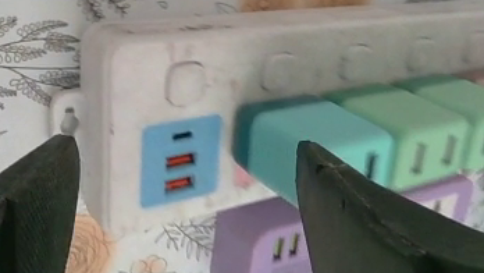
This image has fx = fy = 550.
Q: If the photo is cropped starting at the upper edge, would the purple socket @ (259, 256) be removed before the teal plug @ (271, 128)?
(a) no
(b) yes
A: a
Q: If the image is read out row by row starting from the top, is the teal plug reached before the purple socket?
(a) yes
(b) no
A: a
